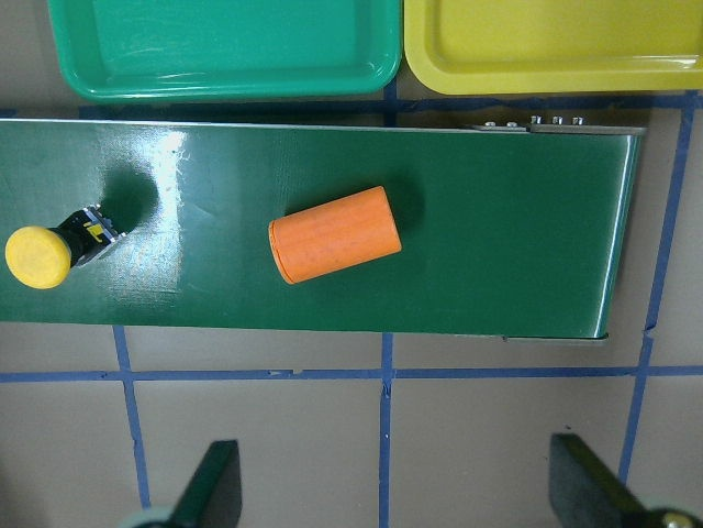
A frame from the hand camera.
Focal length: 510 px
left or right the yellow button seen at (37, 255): Left
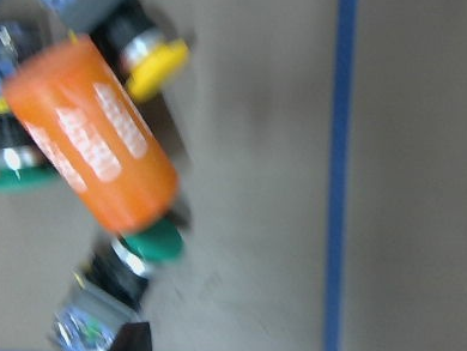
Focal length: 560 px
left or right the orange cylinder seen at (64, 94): Left
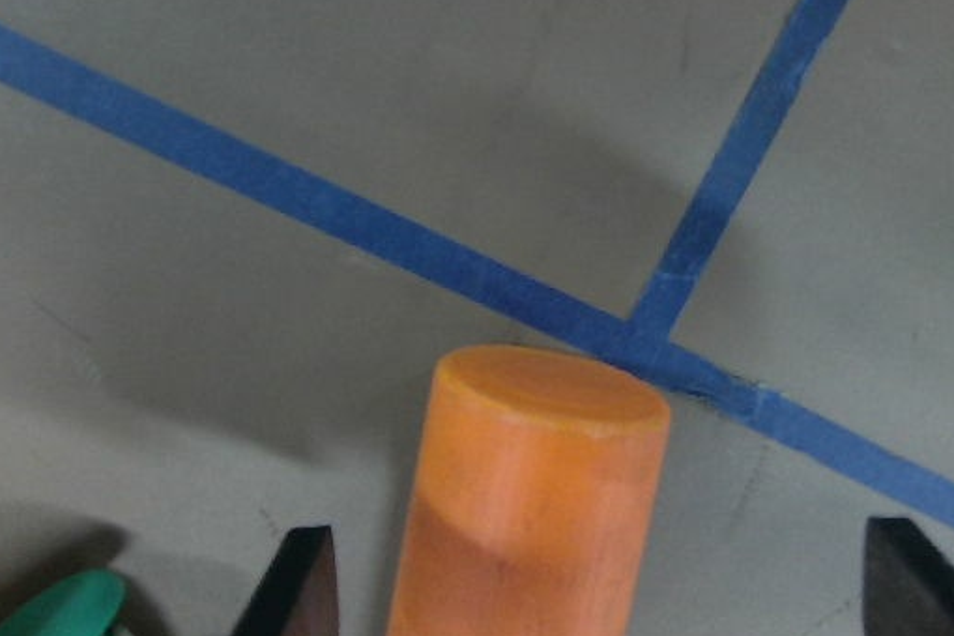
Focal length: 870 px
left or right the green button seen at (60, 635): Left
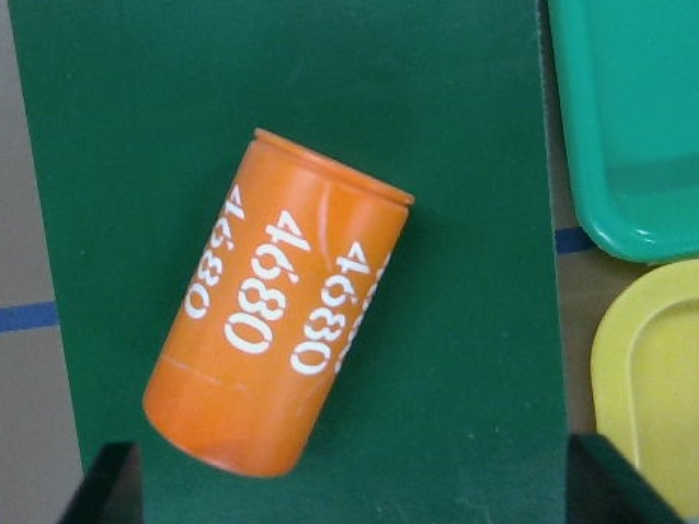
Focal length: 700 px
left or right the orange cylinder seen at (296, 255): Left
